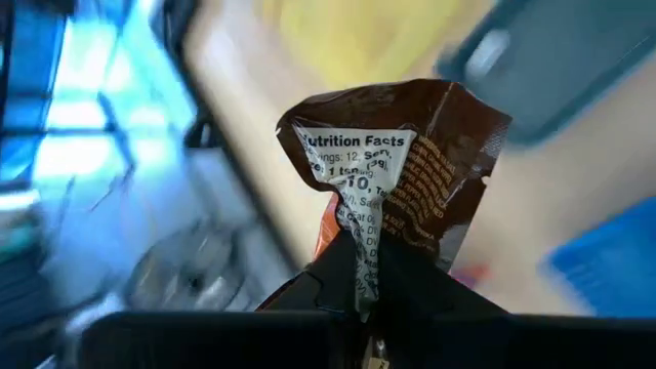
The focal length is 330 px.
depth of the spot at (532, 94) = 27.3 centimeters
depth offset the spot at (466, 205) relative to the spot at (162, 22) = -46.2 centimeters
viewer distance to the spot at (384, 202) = 8.9 centimeters
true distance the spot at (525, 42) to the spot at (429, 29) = 8.6 centimeters
